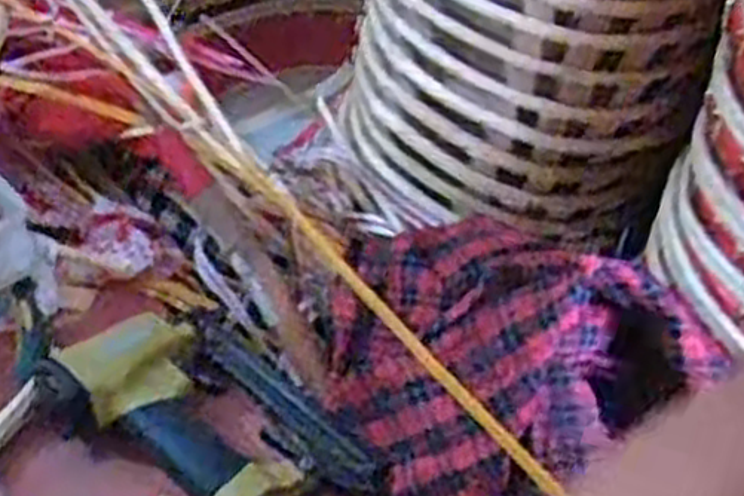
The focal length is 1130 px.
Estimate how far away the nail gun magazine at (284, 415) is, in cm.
72.4
